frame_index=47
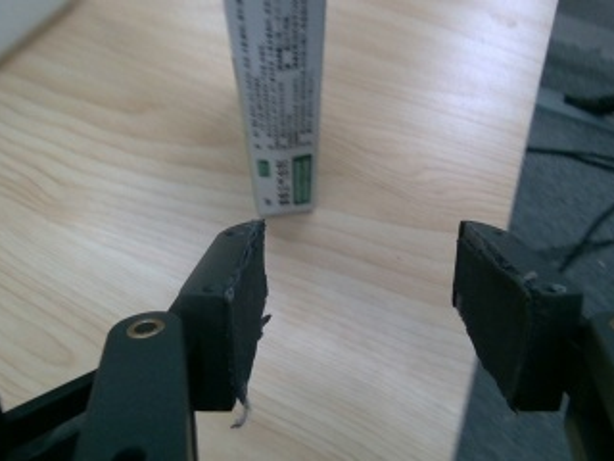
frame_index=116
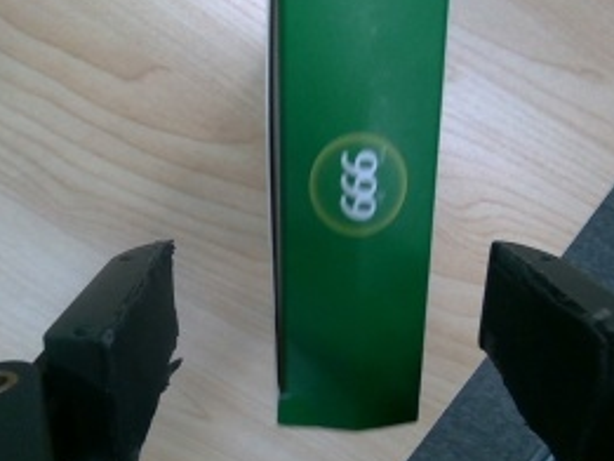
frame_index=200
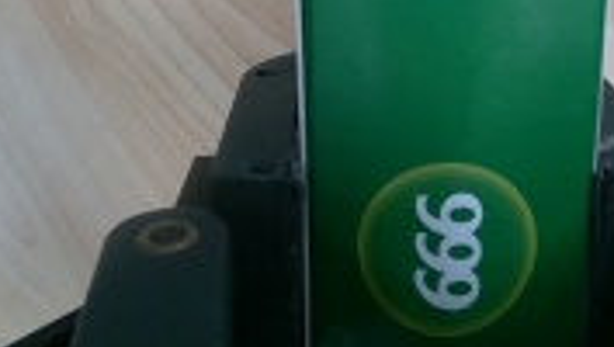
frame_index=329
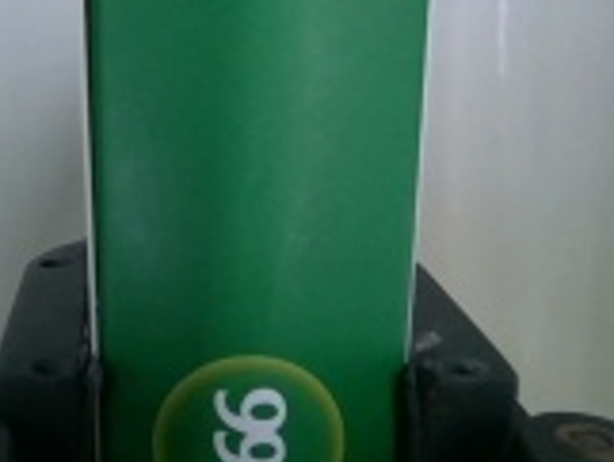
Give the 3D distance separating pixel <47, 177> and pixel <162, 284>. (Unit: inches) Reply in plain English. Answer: In the real scene, pixel <47, 177> and pixel <162, 284> are separated by 7.4 in, point to point.
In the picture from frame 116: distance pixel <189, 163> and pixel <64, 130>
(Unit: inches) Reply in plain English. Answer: Pixel <189, 163> and pixel <64, 130> are 2.2 in apart.
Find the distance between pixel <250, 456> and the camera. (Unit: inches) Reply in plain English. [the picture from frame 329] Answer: The camera's distance to pixel <250, 456> comes out to 3.1 in.
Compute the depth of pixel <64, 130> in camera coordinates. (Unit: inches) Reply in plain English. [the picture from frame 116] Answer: In camera coordinates, pixel <64, 130> has a depth of 8.5 in.
